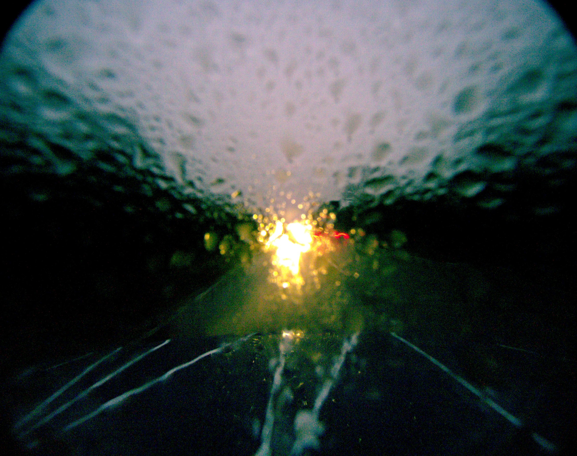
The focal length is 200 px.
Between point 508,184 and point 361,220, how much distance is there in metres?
18.4

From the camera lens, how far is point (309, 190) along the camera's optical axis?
17866mm

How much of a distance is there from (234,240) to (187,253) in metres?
10.5

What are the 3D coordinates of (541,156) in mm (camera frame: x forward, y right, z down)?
(10435, 12958, -3808)

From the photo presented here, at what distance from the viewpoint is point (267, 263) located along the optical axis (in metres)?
9.55

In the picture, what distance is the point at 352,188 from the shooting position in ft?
115

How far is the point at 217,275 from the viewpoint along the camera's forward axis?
7.33 m

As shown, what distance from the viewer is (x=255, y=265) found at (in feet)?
30.2

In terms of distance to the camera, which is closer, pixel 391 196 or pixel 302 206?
pixel 302 206

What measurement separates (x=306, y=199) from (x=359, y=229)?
1451cm

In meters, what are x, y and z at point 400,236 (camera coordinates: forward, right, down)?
(18.20, 9.98, 0.54)

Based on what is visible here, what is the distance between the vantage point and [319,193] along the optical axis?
17.8m

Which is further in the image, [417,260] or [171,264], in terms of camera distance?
[171,264]

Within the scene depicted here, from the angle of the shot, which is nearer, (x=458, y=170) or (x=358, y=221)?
(x=458, y=170)

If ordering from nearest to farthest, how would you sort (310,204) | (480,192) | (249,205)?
(480,192), (310,204), (249,205)

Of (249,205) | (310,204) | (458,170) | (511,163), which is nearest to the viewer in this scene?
(511,163)

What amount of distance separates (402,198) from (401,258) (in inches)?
468

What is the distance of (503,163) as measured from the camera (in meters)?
9.98

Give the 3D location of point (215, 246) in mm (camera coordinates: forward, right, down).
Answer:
(20211, -7395, 1649)

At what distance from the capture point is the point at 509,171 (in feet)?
33.3

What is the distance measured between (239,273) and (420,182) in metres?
20.0

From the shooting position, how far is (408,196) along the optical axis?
736 inches

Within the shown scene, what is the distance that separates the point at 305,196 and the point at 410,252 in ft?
30.3
